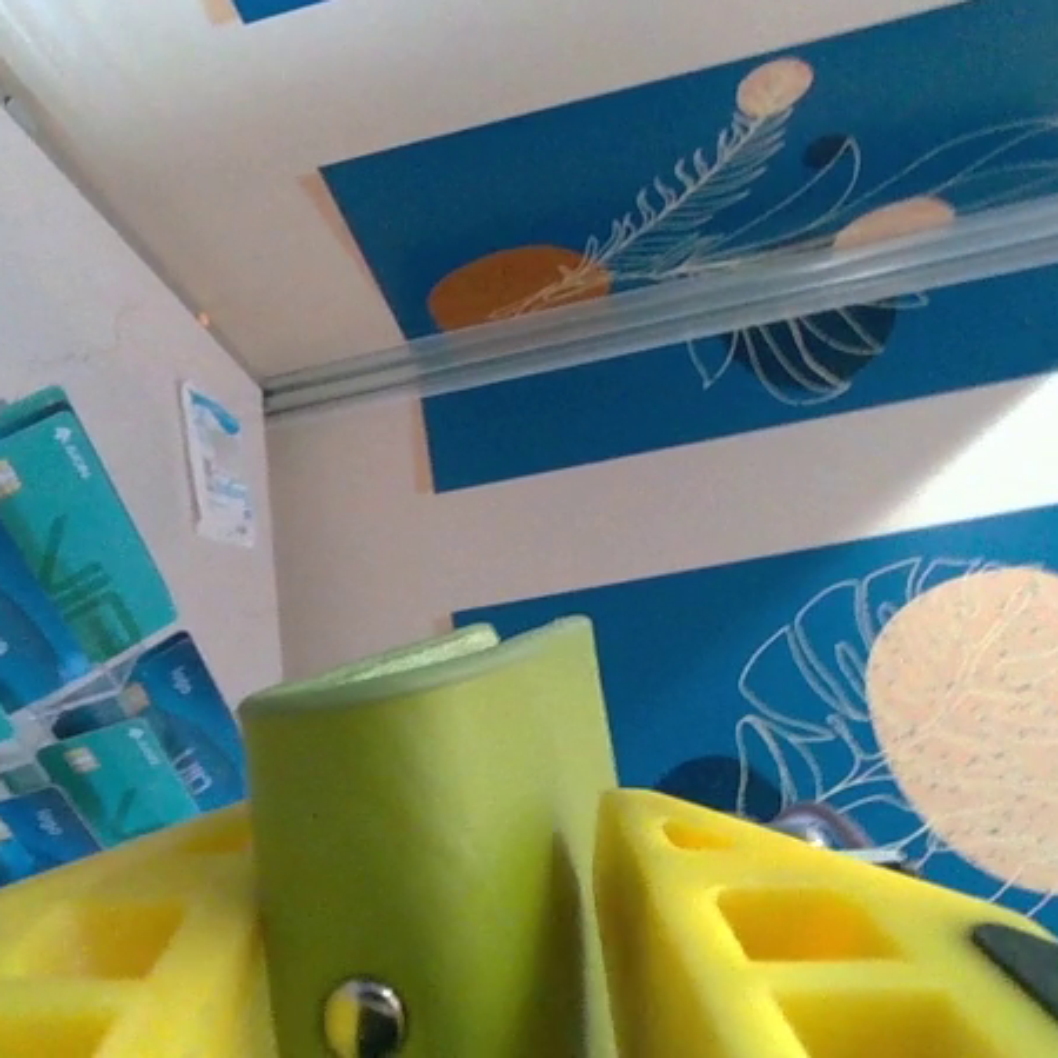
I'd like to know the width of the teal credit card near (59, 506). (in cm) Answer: Roughly 3.3 centimeters.
